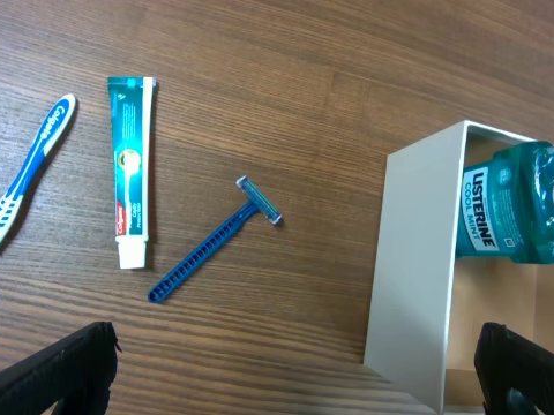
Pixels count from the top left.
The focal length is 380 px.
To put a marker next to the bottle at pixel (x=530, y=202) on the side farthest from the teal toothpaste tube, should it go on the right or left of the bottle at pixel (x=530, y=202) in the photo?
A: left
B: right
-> B
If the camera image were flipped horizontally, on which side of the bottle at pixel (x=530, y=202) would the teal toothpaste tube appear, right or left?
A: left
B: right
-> B
